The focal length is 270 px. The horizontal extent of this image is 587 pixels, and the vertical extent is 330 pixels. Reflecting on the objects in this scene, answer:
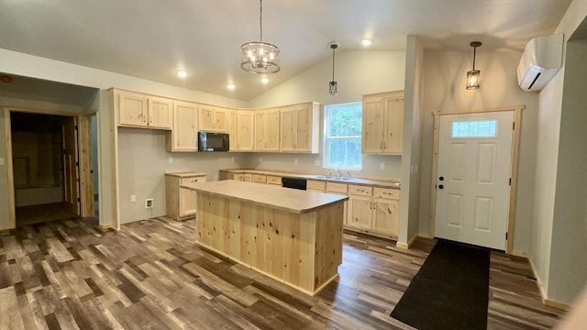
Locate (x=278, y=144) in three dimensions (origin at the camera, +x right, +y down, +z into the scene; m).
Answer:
(-0.34, -0.46, 6.03)

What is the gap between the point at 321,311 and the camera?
2449mm

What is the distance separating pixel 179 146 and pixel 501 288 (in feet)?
17.6

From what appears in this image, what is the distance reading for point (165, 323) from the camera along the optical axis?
2.27 metres

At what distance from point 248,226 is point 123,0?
3028 mm

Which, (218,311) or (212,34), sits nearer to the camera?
(218,311)

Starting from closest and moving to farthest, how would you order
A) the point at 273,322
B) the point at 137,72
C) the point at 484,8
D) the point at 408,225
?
the point at 273,322 → the point at 484,8 → the point at 408,225 → the point at 137,72

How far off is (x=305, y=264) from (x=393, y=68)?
11.9ft

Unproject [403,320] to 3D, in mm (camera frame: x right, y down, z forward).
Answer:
(945, 1340, 2336)

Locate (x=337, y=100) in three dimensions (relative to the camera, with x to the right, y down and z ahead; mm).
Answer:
(879, -1278, 5355)

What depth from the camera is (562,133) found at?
8.16 feet

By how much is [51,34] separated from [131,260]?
315 centimetres

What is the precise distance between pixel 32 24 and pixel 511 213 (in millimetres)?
6727

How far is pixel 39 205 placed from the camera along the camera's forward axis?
638 cm

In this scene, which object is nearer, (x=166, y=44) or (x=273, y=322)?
(x=273, y=322)

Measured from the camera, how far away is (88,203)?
5.59 metres

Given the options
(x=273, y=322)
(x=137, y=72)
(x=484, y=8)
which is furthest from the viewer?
(x=137, y=72)

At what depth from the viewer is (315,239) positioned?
265 centimetres

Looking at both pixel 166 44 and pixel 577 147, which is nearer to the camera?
pixel 577 147

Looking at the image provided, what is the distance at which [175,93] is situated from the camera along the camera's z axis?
18.4 feet

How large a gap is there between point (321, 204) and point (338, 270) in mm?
1085

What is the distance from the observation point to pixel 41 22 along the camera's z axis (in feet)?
11.0

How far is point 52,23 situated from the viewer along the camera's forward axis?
3391 millimetres
